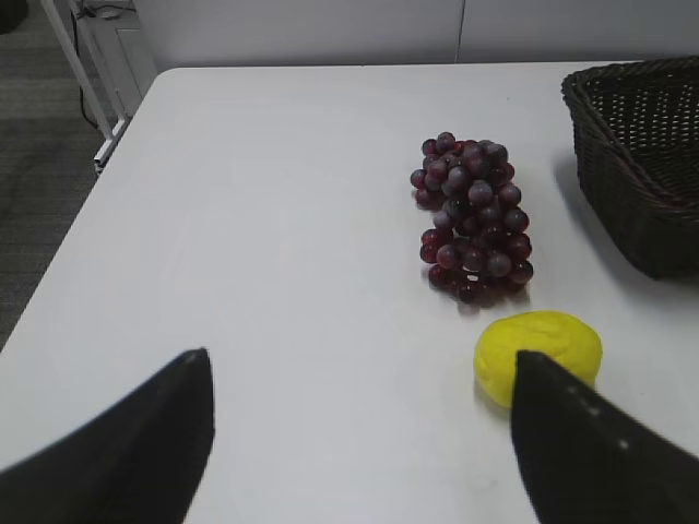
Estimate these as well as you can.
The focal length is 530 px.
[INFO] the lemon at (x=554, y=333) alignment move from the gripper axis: right by 125 millimetres, down by 99 millimetres
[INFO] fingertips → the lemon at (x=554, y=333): 257 millimetres
